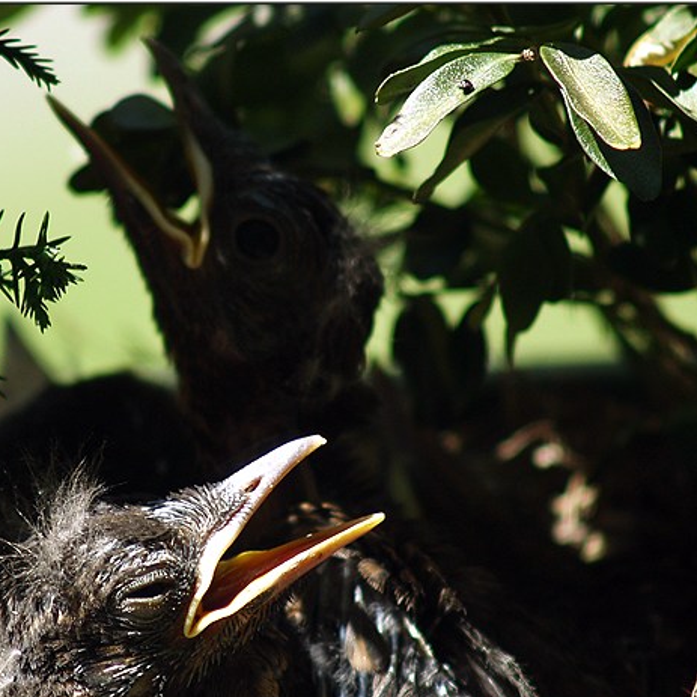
Tell me how far into the scene the spot at pixel (x=682, y=514) sits, measured from the camera. (Unit: cm) Digits only.
Answer:
48
Tell me how far into the scene the fledgling with open beak at (x=378, y=596) sits, measured from the camera. (Unit: cm) Digits only.
Answer:
38
Tell me how far into the scene the broad green leaf at (x=443, y=98) sits, measured from the camera. (Unit: cm) Digits only.
Answer:
31
Tell me how far into the scene the spot at pixel (x=521, y=88) sits, measured from the camera. (Unit: cm) Digits only.
Answer:
34
Tell me how far into the scene the spot at pixel (x=681, y=642) sits, measured from the camera. (Unit: cm) Digits only.
Answer:
41
Tell me how far into the scene the spot at pixel (x=243, y=416) sits, measured from the camera. (Unit: cm) Digits only.
Answer:
42
